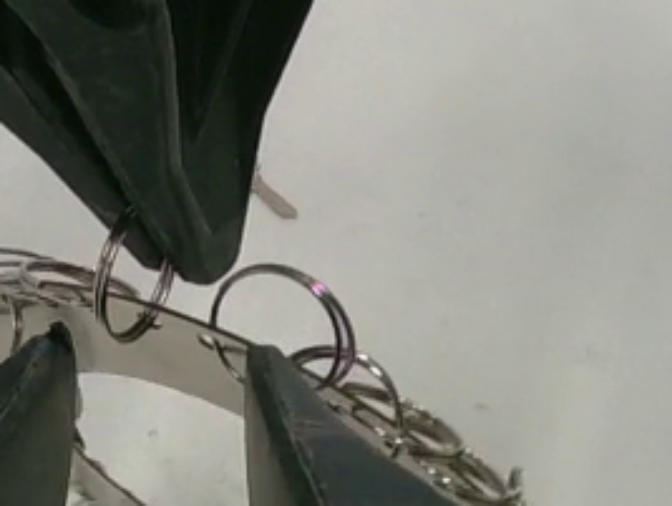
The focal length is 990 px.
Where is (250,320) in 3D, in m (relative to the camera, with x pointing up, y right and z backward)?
(-0.029, -0.037, -0.423)

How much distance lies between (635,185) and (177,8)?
40.0cm

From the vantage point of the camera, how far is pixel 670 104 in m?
0.534

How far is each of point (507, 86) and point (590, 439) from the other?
0.681ft

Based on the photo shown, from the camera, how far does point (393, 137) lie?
50.3 centimetres

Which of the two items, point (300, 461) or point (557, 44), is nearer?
point (300, 461)

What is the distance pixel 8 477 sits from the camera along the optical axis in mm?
96

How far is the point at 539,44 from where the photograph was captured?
1.831 ft

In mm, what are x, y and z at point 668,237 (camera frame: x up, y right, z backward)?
(7, 148, -473)

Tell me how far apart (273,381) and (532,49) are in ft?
1.529

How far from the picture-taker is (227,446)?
38.4cm

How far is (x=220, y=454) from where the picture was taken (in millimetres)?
381

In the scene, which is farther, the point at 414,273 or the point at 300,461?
the point at 414,273

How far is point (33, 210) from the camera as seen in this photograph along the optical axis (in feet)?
1.491

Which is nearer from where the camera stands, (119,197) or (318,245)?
(119,197)

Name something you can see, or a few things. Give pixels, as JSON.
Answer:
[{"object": "band", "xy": [142, 346]}]

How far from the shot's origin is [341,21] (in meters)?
0.562

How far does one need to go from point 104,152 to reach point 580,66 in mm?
456
